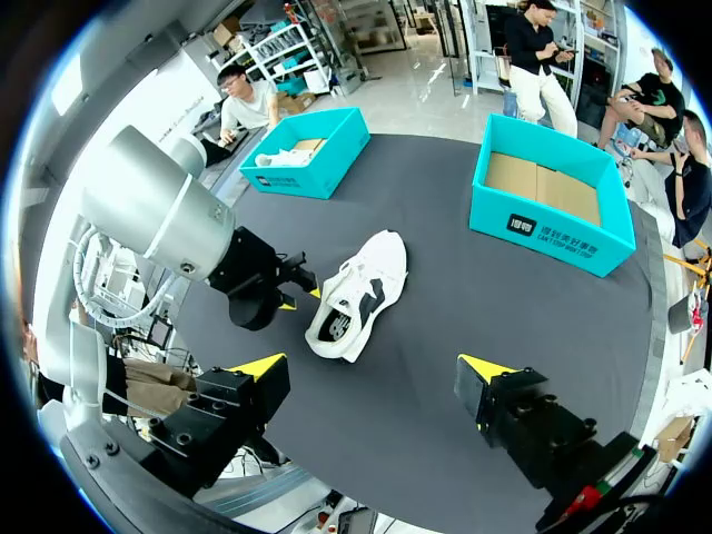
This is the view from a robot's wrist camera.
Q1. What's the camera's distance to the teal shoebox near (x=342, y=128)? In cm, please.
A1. 58.2 cm, roughly.

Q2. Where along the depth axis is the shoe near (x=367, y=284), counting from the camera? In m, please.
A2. It's roughly 0.423 m from the lens.

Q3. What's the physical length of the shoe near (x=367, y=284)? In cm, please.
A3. Somewhere around 28.2 cm.

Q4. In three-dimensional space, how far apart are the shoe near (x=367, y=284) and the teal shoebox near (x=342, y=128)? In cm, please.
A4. Somewhere around 47.6 cm.

